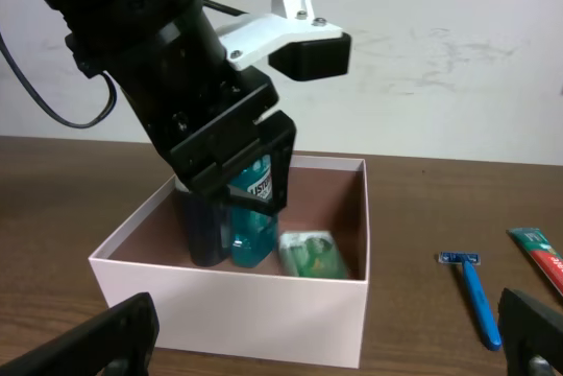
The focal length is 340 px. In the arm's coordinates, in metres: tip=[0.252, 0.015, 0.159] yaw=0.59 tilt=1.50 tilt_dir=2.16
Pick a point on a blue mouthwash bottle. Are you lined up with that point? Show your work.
Blue mouthwash bottle: at (253, 225)
Going straight down, the gripper lands: below the picture
Error right in the picture ≈ -0.063 m
Error up in the picture ≈ 0.211 m
Picture right, in the arm's axes = (cos(yaw), sin(yaw)) = (cos(0.59), sin(0.59)) = (0.831, 0.556)
Picture up, in the arm's axes = (-sin(yaw), cos(yaw)) = (-0.556, 0.831)
Move = error right · picture right + error up · picture up = -0.063 · (0.831, 0.556) + 0.211 · (-0.556, 0.831) = (-0.170, 0.140) m
Target = tip + move = (0.252, 0.015) + (-0.170, 0.140) = (0.082, 0.155) m
Distance to move = √((-0.170)² + 0.140²) = 0.220 m
Lined up (within 0.02 m)? 0.220 ≥ 0.02, so no
